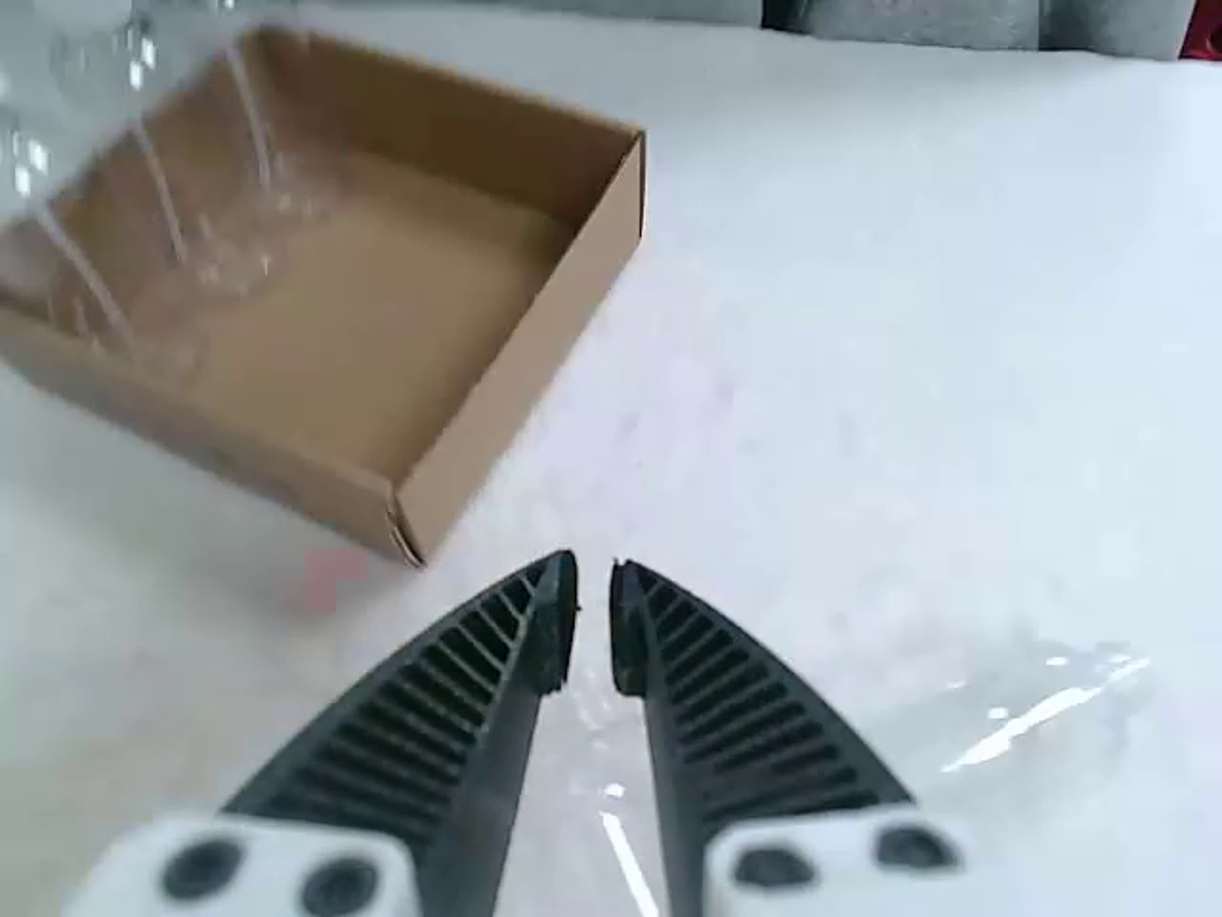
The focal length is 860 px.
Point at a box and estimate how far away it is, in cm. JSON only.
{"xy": [401, 285], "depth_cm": 36.5}
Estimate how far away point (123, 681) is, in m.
0.26
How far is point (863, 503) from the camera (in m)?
0.31
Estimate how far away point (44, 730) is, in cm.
25.2
